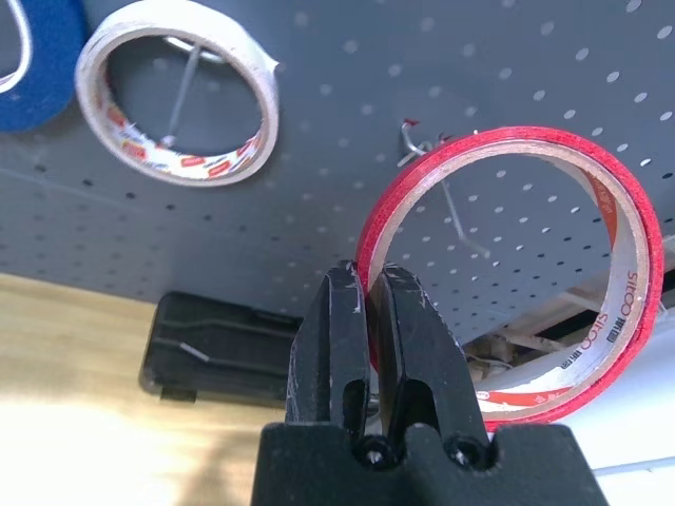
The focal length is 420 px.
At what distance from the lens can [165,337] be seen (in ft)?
1.13

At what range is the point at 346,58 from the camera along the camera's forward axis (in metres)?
0.19

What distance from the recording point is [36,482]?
28.6 cm

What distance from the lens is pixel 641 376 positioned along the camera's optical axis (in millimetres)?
449

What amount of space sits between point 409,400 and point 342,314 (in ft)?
0.08

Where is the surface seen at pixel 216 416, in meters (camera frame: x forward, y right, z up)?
(0.369, -0.102, -0.147)

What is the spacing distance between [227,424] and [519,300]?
0.941ft

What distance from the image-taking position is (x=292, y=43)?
0.609 feet

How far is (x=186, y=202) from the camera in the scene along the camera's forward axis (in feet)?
0.86

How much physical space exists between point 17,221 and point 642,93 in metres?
0.38

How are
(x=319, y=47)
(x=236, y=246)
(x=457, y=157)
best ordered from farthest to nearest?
(x=236, y=246), (x=319, y=47), (x=457, y=157)

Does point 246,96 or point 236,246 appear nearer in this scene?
point 246,96

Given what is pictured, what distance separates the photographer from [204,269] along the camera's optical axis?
12.85 inches

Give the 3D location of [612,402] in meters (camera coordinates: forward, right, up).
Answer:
(0.470, 0.318, -0.171)

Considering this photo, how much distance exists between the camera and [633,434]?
0.44 meters

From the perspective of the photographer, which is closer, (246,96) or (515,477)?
(515,477)

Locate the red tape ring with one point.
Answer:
(518,264)

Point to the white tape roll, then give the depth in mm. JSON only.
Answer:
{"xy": [185, 99], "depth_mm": 197}

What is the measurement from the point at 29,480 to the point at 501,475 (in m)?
0.35
